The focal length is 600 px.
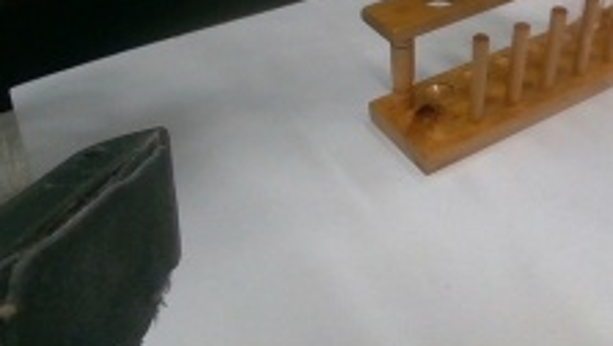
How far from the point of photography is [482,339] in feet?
0.885

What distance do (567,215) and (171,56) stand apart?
32.8 centimetres

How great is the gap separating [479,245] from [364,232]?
0.062m

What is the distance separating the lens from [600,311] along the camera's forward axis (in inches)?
10.57

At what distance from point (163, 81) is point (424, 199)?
232 millimetres

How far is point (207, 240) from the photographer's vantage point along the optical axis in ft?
1.118

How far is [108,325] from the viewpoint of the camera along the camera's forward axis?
7.9 centimetres

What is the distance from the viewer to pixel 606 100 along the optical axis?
1.250ft

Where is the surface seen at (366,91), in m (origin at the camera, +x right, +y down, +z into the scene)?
(0.044, -0.058, 0.422)

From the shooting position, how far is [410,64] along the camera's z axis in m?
0.352

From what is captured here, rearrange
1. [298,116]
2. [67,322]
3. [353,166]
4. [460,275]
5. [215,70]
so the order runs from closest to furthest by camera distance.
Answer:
[67,322], [460,275], [353,166], [298,116], [215,70]

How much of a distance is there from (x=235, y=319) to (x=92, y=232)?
0.236 m

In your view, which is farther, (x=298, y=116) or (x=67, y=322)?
(x=298, y=116)

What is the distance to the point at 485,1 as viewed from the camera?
33.5 centimetres

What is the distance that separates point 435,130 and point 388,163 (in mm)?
35

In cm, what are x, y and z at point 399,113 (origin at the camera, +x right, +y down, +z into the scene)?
(6.0, -3.8, 37.6)

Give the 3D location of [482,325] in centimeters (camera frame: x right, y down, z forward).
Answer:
(8.2, 7.1, 27.5)

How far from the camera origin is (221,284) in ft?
1.041

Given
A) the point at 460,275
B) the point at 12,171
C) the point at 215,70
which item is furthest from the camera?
the point at 12,171

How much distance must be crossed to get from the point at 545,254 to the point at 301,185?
0.145 meters

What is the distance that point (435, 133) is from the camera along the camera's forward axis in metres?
0.358

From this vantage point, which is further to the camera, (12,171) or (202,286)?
(12,171)
